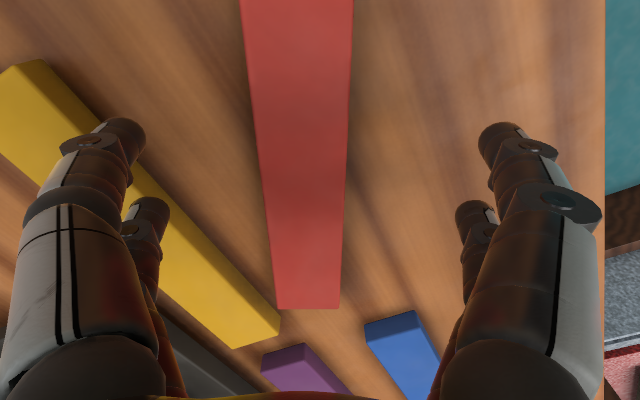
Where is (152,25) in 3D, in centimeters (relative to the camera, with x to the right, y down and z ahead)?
(-7.5, -7.8, 14.1)

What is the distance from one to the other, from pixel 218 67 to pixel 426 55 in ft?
0.325

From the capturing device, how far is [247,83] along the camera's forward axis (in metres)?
0.155

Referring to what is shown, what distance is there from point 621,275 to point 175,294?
4.216 feet

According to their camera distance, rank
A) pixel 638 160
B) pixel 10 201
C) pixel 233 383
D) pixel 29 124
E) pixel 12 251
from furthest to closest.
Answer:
pixel 638 160
pixel 233 383
pixel 12 251
pixel 10 201
pixel 29 124

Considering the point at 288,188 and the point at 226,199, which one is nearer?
the point at 288,188

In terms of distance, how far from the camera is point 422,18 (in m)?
0.139

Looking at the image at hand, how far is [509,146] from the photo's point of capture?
101 millimetres

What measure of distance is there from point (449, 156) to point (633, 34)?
1120 mm

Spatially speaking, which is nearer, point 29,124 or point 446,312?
point 29,124

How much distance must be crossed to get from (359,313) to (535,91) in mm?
193

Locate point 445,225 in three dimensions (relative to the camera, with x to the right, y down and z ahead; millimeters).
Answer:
(82, 17, 205)

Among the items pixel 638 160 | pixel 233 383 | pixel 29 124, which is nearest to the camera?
pixel 29 124

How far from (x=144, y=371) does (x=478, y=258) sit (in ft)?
0.349

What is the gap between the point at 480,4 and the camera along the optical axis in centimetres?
13.7

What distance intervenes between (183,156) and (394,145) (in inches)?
4.65

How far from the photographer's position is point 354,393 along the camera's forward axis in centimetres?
33.2

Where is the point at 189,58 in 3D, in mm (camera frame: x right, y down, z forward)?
(-62, -67, 148)

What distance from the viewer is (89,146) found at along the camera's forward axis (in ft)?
0.318

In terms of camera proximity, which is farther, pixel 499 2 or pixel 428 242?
pixel 428 242

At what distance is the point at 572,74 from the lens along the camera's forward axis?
0.502 feet

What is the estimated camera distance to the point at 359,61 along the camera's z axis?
0.149 meters

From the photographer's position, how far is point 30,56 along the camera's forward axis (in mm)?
148
